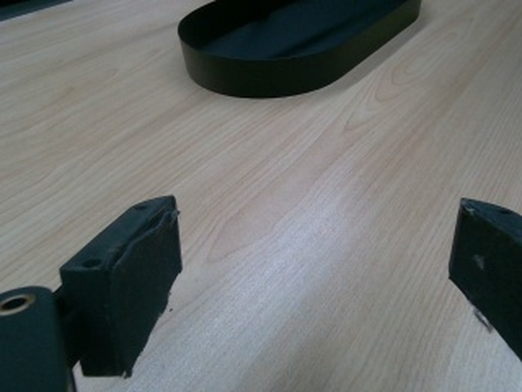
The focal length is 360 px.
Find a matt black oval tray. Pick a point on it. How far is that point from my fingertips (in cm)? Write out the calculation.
Where the fingertips would meet: pixel (310, 219), depth: about 11.4 cm
Matt black oval tray: pixel (266, 49), depth: about 33.2 cm
Ahead = object depth - fingertip depth = 33.2 - 11.4 = 21.8 cm
Right of the fingertips: about -2.3 cm
Down from the fingertips: about -14.5 cm
Straight-line distance = sqrt(ahead^2 + right^2 + down^2) = sqrt(21.8^2 + (-2.3)^2 + (-14.5)^2) = 26.3 cm
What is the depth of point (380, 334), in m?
0.138
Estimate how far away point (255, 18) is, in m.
0.385
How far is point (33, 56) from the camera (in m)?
0.345
